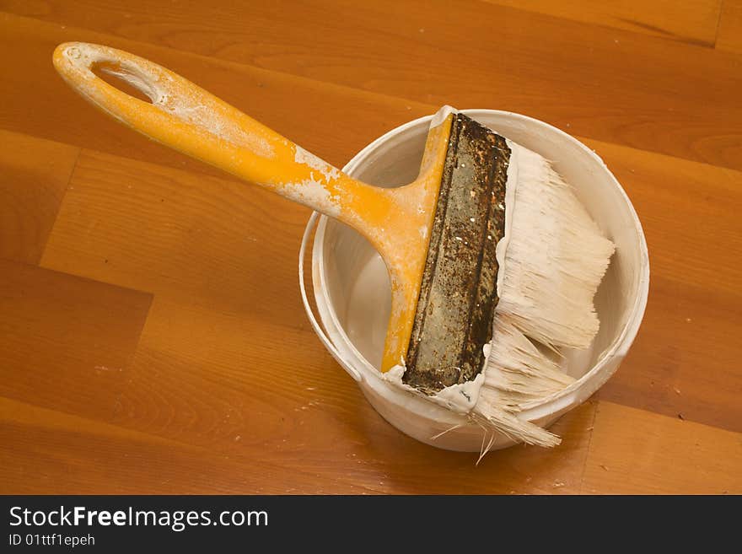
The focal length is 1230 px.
| measured depth of pixel (664, 29) (inches) | 28.2 |
| farther from lens, the brush head at (460, 260) or pixel (30, 341) | pixel (30, 341) |
| point-to-point distance the paintbrush at (420, 233)–the brush head at (460, 260) (inches) | 0.8 |
| camera range to the white bristle at (539, 293) (inches) | 21.8 |
